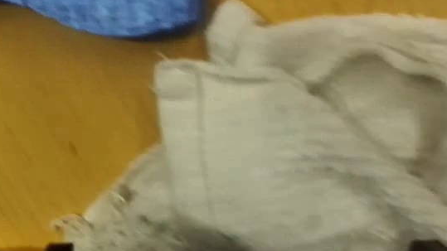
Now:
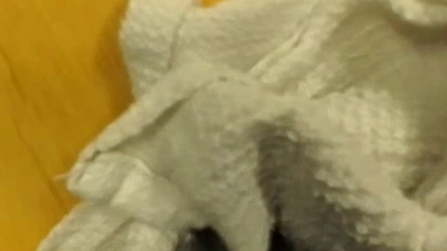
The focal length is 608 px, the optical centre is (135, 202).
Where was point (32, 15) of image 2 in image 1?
out of view
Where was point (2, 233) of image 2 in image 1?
out of view
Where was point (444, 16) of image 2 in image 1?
moved
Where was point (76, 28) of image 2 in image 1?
out of view
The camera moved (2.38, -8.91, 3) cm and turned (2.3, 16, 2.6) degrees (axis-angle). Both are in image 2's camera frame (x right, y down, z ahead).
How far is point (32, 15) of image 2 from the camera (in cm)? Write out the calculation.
Same point in image 1: out of view, so can't triangulate
Depth ≈ 14.9 cm
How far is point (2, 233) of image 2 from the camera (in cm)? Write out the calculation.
Same point in image 1: out of view, so can't triangulate
Depth ≈ 18.4 cm
